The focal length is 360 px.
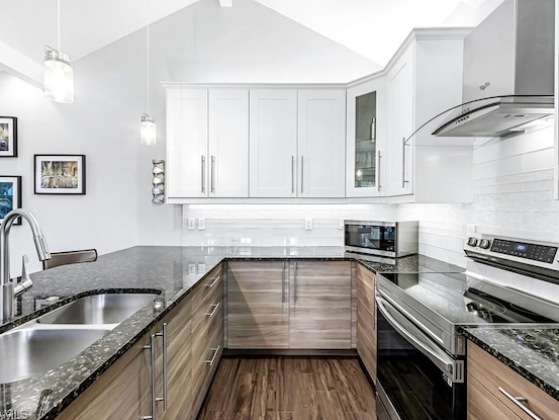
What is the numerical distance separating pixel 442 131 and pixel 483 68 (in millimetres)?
346

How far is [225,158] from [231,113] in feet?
1.36

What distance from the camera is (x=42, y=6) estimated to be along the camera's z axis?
9.95 feet

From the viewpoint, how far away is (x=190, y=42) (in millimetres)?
3692

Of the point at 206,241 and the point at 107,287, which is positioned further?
the point at 206,241

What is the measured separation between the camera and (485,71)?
5.64 feet

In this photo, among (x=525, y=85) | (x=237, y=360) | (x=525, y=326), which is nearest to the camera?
(x=525, y=326)

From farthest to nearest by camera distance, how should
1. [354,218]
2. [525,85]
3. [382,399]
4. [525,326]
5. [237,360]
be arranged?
[354,218], [237,360], [382,399], [525,85], [525,326]

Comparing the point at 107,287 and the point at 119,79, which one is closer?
the point at 107,287

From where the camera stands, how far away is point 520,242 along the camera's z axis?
69.0 inches

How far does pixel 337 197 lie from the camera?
3298 millimetres

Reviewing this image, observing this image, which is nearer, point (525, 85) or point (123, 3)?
point (525, 85)

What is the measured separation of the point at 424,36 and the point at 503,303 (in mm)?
1694

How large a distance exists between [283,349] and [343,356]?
500 millimetres

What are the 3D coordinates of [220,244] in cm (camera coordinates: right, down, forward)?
(-59, 35, 358)

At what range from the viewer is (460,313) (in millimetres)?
1368

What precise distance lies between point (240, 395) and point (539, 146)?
2306mm

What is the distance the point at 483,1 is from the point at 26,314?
305 cm

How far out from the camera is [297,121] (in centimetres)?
329

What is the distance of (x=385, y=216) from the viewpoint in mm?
3545

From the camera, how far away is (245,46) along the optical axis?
3.70m

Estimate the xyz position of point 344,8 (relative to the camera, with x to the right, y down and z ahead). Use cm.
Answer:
(58, -182, 321)

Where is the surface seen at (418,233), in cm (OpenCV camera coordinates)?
(122, 20, 310)
